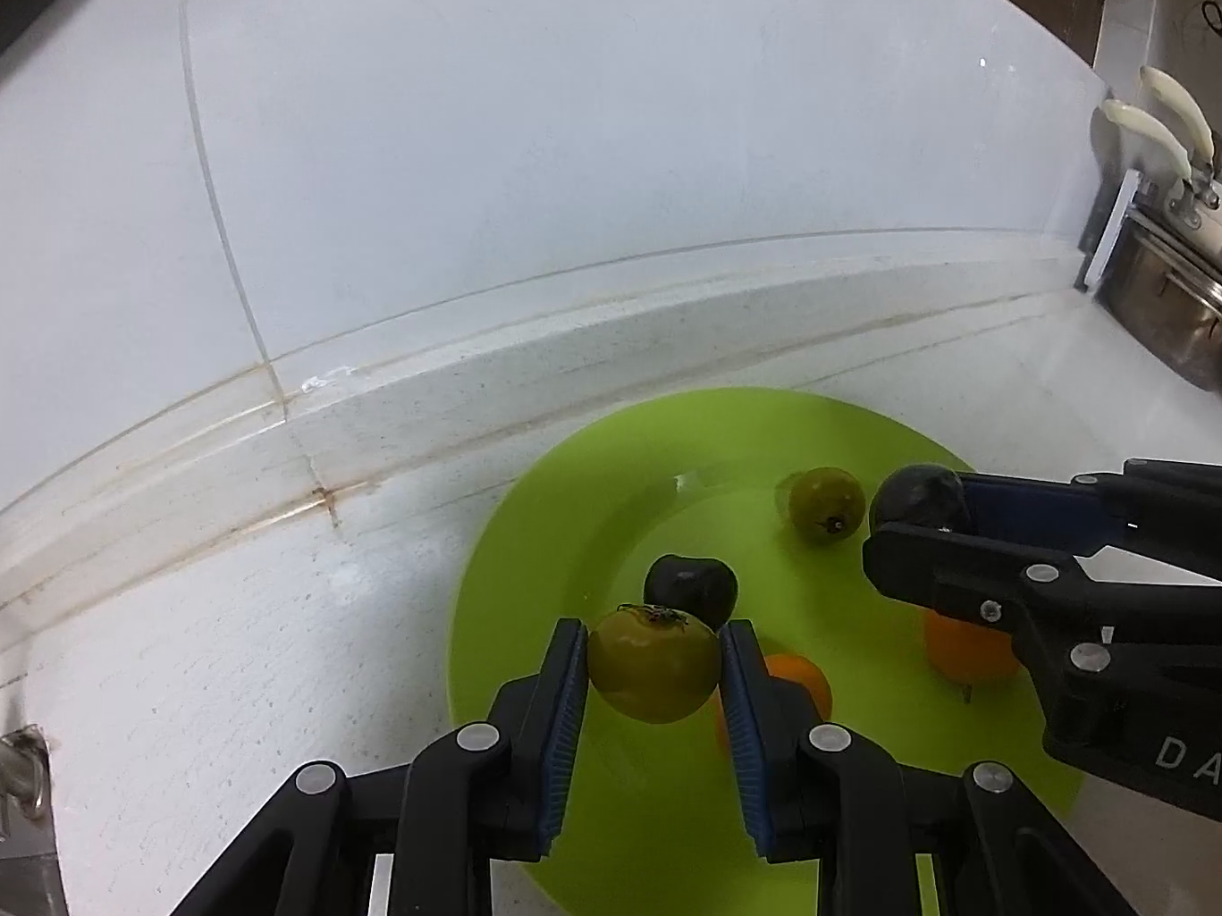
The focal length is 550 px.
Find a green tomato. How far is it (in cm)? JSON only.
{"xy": [652, 661], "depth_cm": 10.6}
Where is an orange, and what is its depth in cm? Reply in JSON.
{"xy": [970, 653], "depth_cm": 14.1}
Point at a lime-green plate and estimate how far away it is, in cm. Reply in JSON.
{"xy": [652, 863], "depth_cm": 11.6}
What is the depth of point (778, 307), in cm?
26.7
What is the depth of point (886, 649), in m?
0.17
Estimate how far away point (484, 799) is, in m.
0.07
